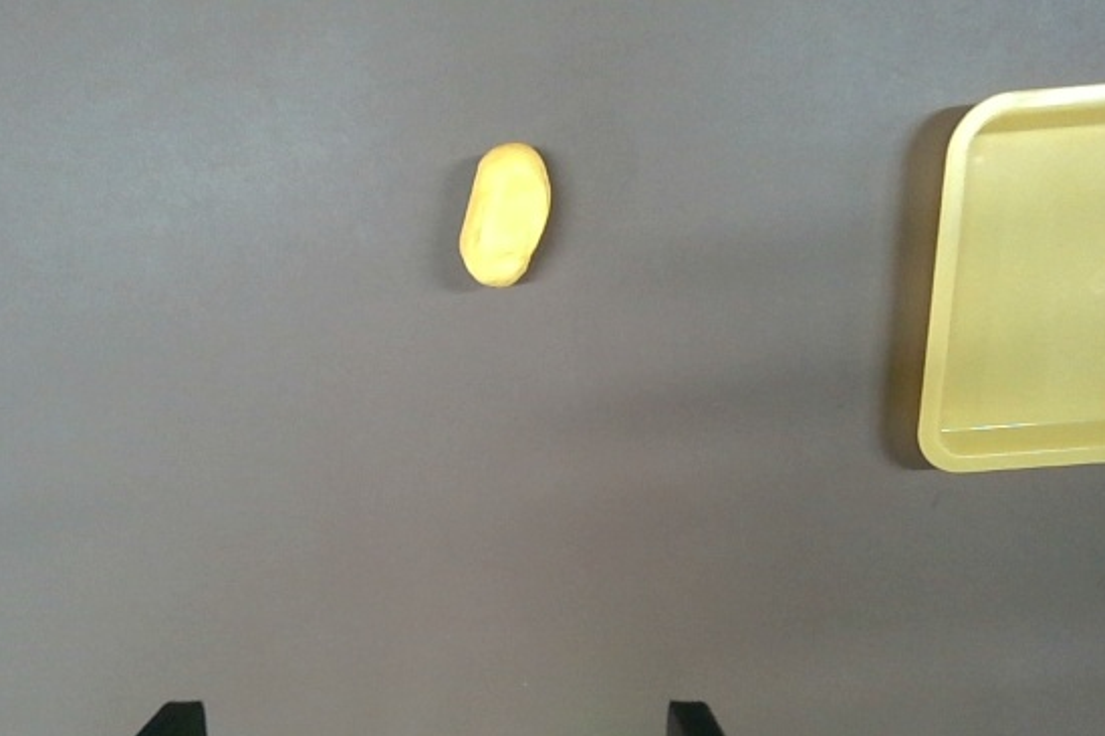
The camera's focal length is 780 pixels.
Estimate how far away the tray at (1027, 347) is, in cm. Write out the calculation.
True span ≈ 26.5 cm
Opposite edges: (1023, 91), (1023, 466)
Apparent span = 466 - 91 = 375 px
Distance = focal length · true span / apparent span = 780 · 26.5 / 375 = 55.1 cm
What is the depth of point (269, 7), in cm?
51.7
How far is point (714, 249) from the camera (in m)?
0.561
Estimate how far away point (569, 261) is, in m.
0.566
